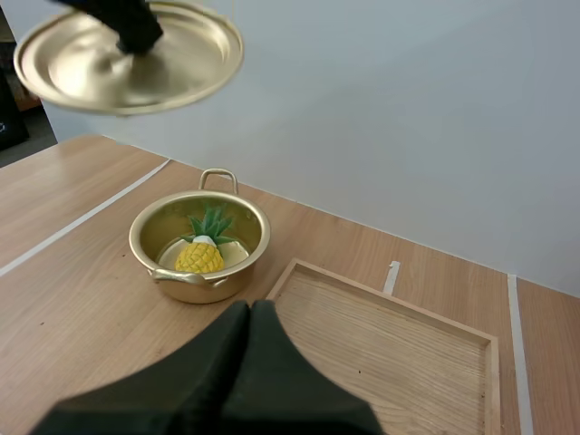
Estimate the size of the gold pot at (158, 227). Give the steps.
True size ~ 16.0 cm
Opposite edges: (168, 195), (242, 289)
Size in the image = sqrt((242 - 168)**2 + (289 - 195)**2) = 120 px
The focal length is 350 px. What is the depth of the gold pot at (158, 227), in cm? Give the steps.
Depth = focal length * true size / size in the image = 350 * 16.0 / 120 = 46.7 cm
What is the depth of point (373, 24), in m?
0.407
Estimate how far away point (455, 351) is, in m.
0.399
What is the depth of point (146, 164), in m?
0.653
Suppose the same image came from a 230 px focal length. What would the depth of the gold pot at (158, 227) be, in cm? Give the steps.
Depth = focal length * true size / size in the image = 230 * 16.0 / 120 = 30.7 cm
